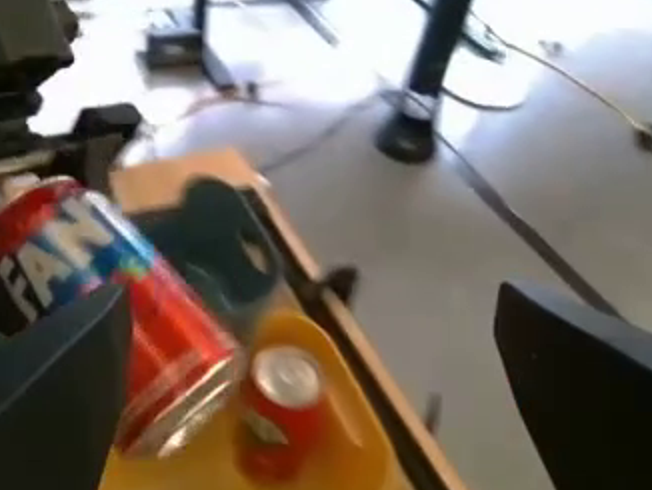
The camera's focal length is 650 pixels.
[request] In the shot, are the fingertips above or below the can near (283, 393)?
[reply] The fingertips appear above the can near (283, 393) in the shot.
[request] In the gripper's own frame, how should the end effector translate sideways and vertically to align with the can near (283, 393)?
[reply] To line the gripper up with the can near (283, 393) in its own frame, it should move 0.4 centimetres right and 25.7 centimetres down.
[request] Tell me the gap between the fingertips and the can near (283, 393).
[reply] The gap from the gripper tips to the can near (283, 393) is around 40.5 centimetres.
